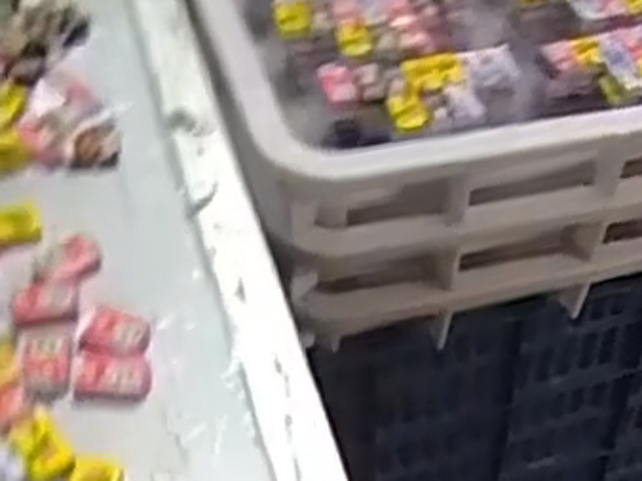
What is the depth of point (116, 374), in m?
0.435
